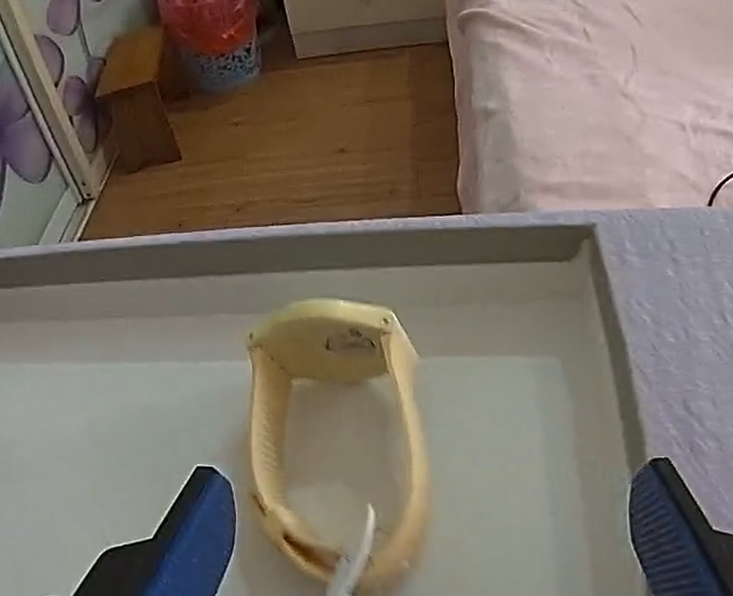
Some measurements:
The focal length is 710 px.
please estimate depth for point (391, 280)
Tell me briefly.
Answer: Somewhere near 23.4 cm.
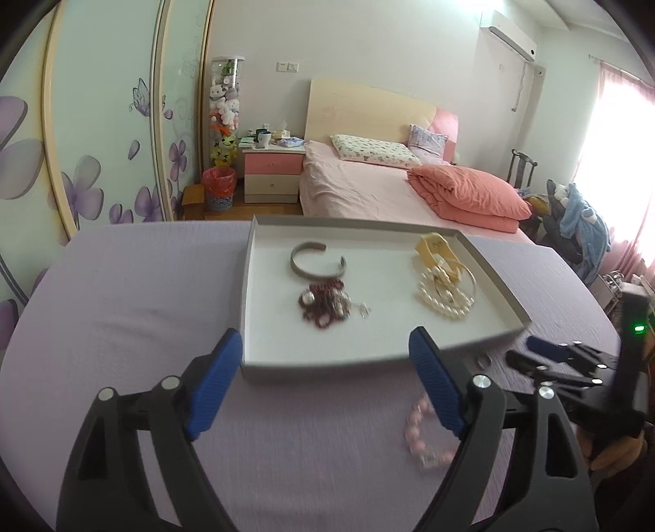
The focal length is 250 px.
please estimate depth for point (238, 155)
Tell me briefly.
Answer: Somewhere near 182.6 cm.
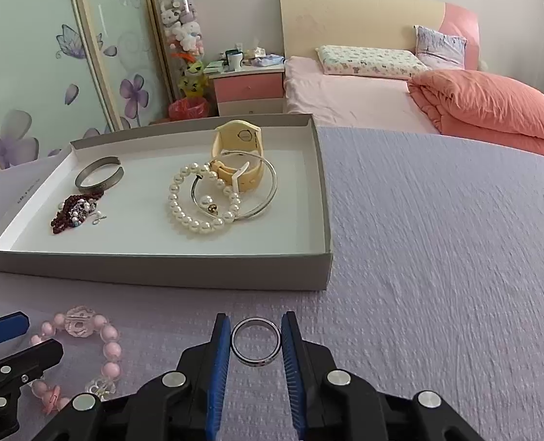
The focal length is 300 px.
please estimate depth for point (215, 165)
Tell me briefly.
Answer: Somewhere near 25.8 cm.
